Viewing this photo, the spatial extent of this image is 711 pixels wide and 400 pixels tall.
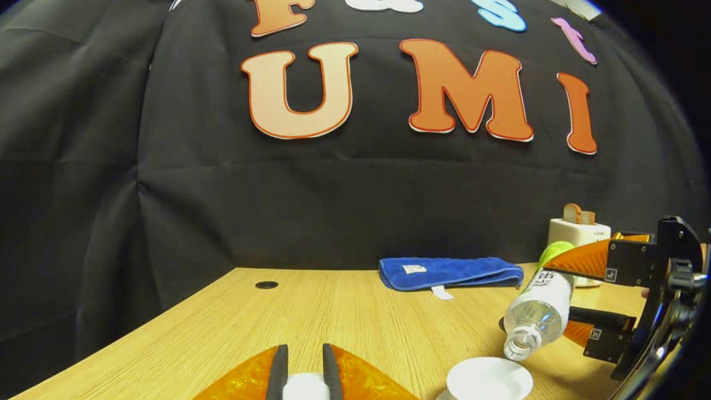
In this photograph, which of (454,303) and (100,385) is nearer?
(100,385)

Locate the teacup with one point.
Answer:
[489, 385]

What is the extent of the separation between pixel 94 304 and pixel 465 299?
82.5cm

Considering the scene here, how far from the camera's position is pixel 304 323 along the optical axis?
1.311 feet

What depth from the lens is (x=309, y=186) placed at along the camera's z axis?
2.313 ft

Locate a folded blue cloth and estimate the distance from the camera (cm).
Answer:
(450, 272), 62.1 cm

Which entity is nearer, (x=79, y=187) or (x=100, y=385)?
(x=100, y=385)

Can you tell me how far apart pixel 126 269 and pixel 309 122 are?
2.113 ft

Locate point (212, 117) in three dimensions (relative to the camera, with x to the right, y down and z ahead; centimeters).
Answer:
(-37.4, -27.3, 64.2)

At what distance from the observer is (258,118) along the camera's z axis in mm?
671

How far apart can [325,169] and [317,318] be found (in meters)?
0.422

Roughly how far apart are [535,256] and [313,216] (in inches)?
26.60

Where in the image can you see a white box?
(578, 235)

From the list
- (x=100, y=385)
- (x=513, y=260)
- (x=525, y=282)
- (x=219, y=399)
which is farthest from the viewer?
(x=513, y=260)

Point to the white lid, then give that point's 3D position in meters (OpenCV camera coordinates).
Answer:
(306, 395), at (-0.016, 0.091, 0.084)

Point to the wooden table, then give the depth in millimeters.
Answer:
(233, 322), 374 millimeters

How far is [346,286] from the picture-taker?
612 mm

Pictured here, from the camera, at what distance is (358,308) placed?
0.482 m

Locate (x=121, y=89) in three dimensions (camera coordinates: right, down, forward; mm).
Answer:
(-563, -360, 450)

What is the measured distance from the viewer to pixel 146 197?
57.0cm

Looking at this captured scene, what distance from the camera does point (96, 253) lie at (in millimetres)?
383

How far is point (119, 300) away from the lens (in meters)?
0.426
